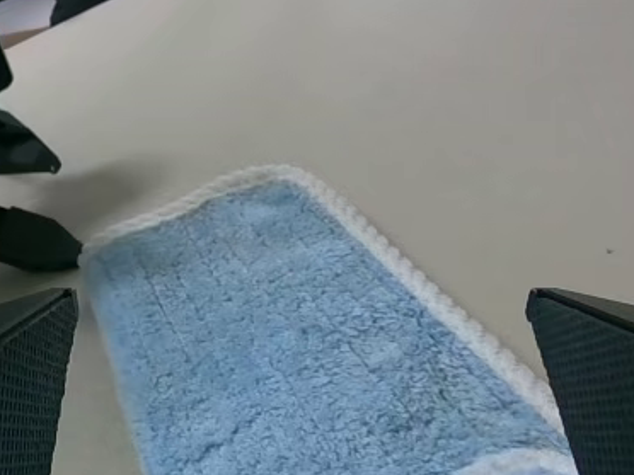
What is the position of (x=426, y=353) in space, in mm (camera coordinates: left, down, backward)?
(-32, 35, -208)

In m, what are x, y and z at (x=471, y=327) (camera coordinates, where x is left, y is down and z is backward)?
(-0.046, 0.028, -0.212)

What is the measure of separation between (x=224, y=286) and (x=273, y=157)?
87 mm

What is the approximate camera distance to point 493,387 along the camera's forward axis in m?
0.19

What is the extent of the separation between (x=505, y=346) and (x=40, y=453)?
15.3 cm

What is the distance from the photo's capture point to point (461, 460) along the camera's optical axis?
17.6 centimetres

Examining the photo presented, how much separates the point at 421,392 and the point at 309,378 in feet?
0.11

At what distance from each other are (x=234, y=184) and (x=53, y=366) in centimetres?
22.6

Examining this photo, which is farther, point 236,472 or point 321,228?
point 321,228

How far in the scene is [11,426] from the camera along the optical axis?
0.07 metres

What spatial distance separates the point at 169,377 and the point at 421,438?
8.9 cm

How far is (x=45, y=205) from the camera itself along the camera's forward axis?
344mm

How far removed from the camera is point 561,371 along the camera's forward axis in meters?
0.10

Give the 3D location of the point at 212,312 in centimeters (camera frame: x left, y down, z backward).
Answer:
(3.9, 2.8, -24.6)

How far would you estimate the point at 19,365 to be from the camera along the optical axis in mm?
75

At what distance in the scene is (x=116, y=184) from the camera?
0.34m

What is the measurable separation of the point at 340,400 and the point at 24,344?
13.5 centimetres

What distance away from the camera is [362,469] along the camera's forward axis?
18.1 centimetres

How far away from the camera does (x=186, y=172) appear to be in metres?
0.33
